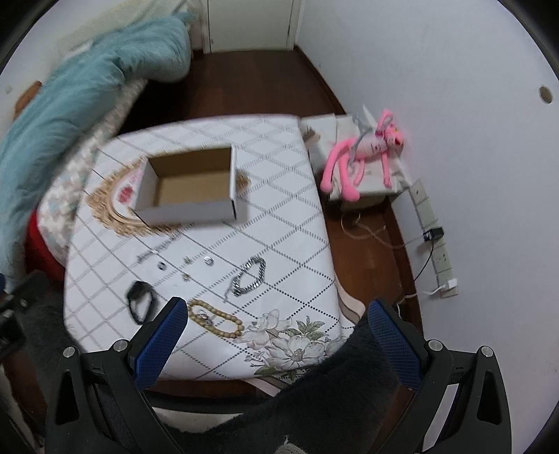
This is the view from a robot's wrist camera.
distance camera to the spot at pixel 379,150: 29.2 in
camera range gap the spot at pixel 252,73 over the spot at pixel 346,210: 19.8 in
the spot at pixel 307,295-to-spot at pixel 283,52 depth gap: 48.7 in
